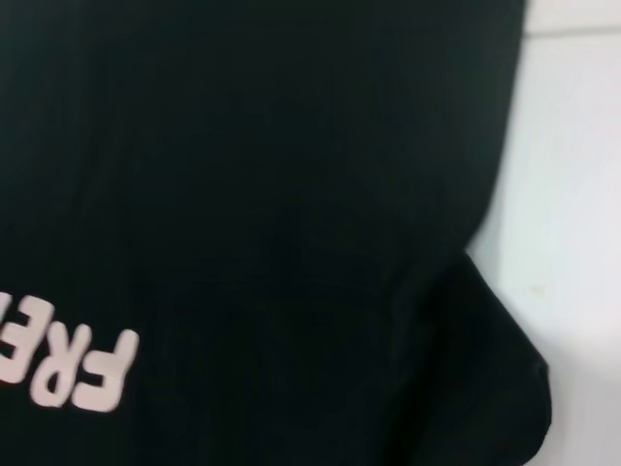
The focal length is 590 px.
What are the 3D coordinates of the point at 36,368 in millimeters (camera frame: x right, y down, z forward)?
(-169, 81, 358)

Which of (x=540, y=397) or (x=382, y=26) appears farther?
(x=382, y=26)

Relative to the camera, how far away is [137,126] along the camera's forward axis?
1.375 ft

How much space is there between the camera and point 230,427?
293 millimetres

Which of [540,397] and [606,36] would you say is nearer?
[540,397]

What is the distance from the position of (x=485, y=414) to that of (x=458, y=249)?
7.8 cm

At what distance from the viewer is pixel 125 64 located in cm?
45.6

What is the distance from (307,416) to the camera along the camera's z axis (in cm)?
28.0

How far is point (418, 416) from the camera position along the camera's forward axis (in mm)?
260

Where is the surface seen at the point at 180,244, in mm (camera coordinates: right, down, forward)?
(-82, 6, 356)

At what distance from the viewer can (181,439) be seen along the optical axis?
0.300m

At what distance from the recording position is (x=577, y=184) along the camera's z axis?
0.280 metres

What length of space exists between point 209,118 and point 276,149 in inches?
2.52

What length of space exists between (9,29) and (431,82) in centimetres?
41.9

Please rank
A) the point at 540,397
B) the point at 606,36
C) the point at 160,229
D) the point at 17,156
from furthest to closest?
the point at 17,156
the point at 160,229
the point at 606,36
the point at 540,397

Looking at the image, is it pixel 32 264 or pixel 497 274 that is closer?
pixel 497 274

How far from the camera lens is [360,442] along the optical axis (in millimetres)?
265

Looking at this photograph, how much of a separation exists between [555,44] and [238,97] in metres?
0.196

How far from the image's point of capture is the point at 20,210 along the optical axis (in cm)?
43.0

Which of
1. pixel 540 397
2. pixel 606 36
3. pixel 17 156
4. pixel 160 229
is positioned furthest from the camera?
pixel 17 156

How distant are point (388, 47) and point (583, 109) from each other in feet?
0.403

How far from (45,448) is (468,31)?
1.104 feet

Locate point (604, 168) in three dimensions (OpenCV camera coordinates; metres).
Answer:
(0.135, -0.031, 0.279)
